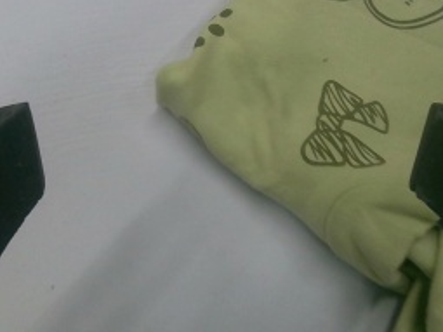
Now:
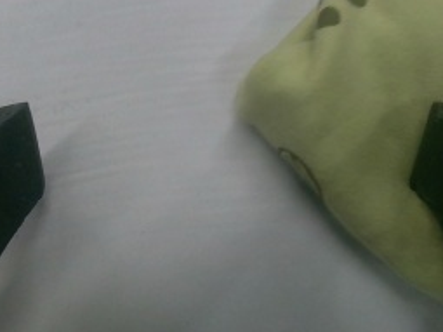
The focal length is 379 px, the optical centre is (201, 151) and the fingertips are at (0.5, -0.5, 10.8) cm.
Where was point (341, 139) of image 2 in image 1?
[209, 107]
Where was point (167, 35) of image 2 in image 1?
[118, 59]
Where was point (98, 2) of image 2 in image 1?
[76, 42]
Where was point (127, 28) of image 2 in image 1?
[94, 56]
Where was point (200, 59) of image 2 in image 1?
[138, 73]
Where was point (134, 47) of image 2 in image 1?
[98, 67]
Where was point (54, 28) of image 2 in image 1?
[49, 58]
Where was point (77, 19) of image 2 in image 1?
[63, 53]
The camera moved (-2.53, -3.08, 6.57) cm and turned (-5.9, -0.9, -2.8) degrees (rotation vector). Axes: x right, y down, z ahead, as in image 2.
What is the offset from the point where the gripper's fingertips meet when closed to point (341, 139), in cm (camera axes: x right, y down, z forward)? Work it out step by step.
In image 1: (209, 107)
Lens distortion: small
Without the rotation = (209, 107) rotated by (5.9, 0.9, 2.8) degrees = (218, 67)
Parallax in x = 218 - 341 = -123 px
Pixels from centre = 218 - 201 = 17 px
Depth = (focal length * move right - pixels from centre * move ahead) / parallax = (379 * (-2.53) - 17 * 6.57) / (-123) = (-958.87 - 111.69) / (-123) = -1070.56 / (-123) = 8.7 cm
Right of the camera = (x - centre x) * depth / focal length = (341 - 201) * 8.7 / 379 = 3.2 cm
Down from the camera = (y - centre y) * depth / focal length = (139 - 151) * 8.7 / 379 = -0.3 cm
From the fingertips = (right, down, depth) - fingertips = (3.2, -0.3, 8.7) - (0.5, -0.5, 10.8) = (2.7, 0.2, -2.1) cm
Is that point where the fingertips would close? maybe
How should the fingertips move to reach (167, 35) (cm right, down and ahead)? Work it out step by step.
In image 1: (118, 59)
Lens distortion: small
Without the rotation = (118, 59) rotated by (5.9, 0.9, 2.8) degrees = (127, 13)
Parallax in x = 127 - 167 = -40 px
Pixels from centre = 127 - 201 = -74 px
Depth = (focal length * move right - pixels from centre * move ahead) / parallax = (379 * (-2.53) - (-74) * 6.57) / (-40) = (-958.87 - (-486.18)) / (-40) = -472.69 / (-40) = 11.8 cm
Right of the camera = (x - centre x) * depth / focal length = (167 - 201) * 11.8 / 379 = -1.1 cm
Down from the camera = (y - centre y) * depth / focal length = (35 - 151) * 11.8 / 379 = -3.6 cm
From the fingertips = (right, down, depth) - fingertips = (-1.1, -3.6, 11.8) - (0.5, -0.5, 10.8) = (-1.6, -3.1, 1.0) cm
Is that point where the fingertips would close? no
